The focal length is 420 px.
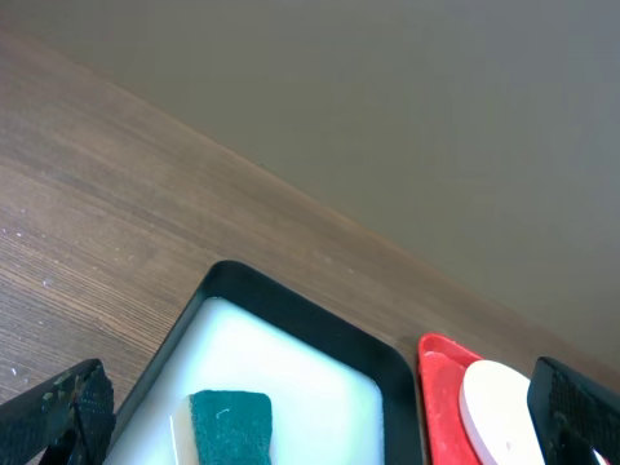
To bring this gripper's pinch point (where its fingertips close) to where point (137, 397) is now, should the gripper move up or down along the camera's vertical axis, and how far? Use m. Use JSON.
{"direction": "down", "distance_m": 0.059}

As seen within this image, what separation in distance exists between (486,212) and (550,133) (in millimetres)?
136

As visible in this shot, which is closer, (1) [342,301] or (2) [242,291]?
(2) [242,291]

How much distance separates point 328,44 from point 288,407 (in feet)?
1.394

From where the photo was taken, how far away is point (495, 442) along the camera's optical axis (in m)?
0.381

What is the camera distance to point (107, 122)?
0.475 metres

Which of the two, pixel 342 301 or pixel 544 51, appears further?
pixel 544 51

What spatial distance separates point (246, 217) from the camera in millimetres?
474

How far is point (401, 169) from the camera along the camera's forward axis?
1.940 feet

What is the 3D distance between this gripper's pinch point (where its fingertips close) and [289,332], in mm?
265

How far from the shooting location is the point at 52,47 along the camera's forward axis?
544mm

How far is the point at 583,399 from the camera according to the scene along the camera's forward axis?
75 mm

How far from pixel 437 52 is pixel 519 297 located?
1.366 ft

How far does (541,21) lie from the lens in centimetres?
48.9

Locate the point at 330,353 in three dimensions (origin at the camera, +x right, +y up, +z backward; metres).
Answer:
(0.017, -0.104, -0.360)

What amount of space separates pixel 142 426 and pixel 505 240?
0.568m

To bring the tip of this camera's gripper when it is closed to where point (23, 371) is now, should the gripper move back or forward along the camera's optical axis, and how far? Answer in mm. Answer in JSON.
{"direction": "forward", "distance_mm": 131}

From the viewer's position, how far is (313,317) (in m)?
0.349

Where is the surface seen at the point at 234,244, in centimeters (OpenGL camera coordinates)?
(-7.5, -1.2, -42.2)

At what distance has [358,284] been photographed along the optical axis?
48.8 cm

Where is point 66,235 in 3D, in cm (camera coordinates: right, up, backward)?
(-18.1, -0.2, -31.6)

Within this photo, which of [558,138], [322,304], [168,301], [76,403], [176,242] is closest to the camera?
[76,403]

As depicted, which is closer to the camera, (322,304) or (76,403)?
(76,403)

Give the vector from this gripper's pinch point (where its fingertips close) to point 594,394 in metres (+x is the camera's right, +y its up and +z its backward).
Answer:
(0.049, 0.005, 0.022)

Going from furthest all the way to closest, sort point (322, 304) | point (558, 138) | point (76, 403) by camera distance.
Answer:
point (558, 138), point (322, 304), point (76, 403)

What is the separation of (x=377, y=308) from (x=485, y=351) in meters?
0.171

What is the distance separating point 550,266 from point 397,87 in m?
0.378
